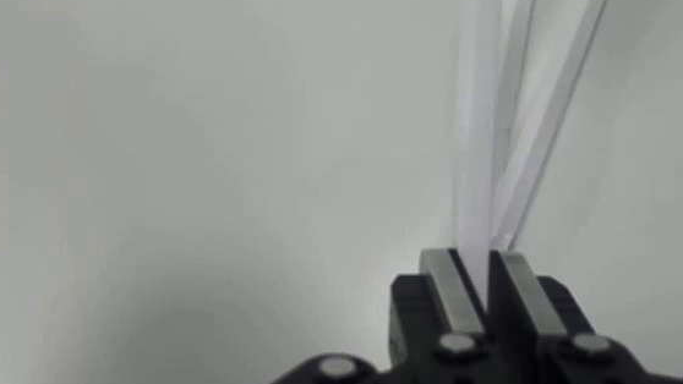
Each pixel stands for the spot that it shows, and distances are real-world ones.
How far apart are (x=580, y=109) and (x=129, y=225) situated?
0.129m

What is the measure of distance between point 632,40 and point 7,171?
0.170 meters

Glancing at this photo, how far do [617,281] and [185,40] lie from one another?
5.71 inches

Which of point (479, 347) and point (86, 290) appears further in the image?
point (86, 290)

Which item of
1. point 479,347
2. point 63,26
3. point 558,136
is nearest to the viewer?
point 479,347

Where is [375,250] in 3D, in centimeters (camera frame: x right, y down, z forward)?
(1.0, 1.7, 24.2)

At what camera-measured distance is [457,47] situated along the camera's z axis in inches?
8.73

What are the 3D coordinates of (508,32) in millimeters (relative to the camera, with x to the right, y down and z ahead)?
(43, -41, 219)

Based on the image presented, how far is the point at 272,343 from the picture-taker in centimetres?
25.0

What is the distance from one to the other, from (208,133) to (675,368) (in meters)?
0.165

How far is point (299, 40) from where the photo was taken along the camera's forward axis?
0.217m

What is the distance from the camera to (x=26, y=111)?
0.216 meters

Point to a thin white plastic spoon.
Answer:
[481,10]

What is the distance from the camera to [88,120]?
0.717 ft

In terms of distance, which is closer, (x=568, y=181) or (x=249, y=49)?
(x=249, y=49)

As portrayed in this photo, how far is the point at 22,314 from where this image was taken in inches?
9.37

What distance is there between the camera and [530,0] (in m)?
0.219

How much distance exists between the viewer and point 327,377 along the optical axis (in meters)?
0.116
